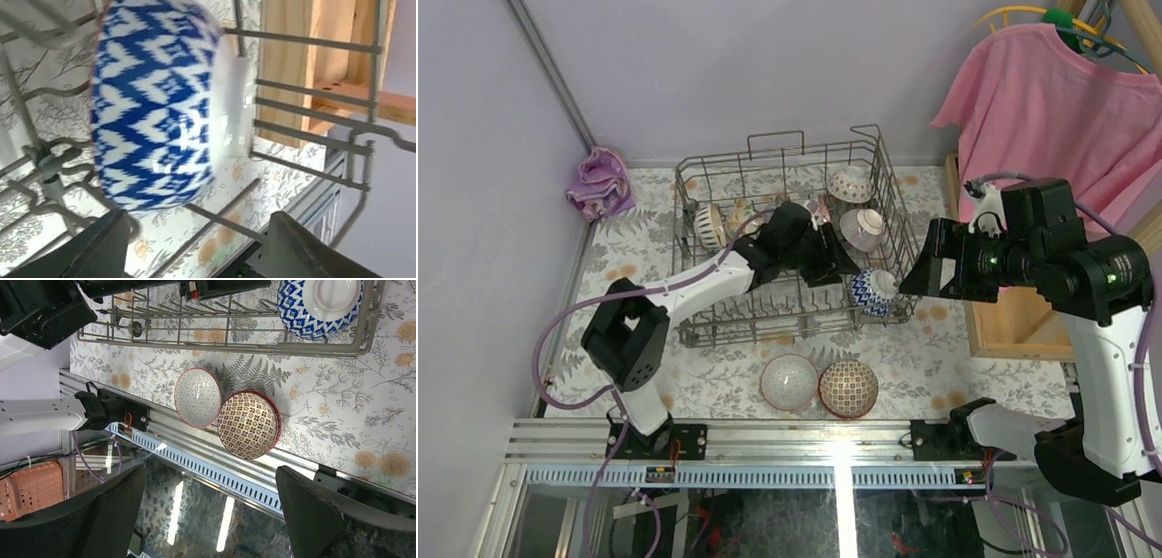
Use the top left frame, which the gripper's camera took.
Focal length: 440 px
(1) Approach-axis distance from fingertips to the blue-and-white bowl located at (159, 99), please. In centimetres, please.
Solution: 4.9
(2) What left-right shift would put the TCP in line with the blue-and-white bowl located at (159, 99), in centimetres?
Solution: left by 1.5
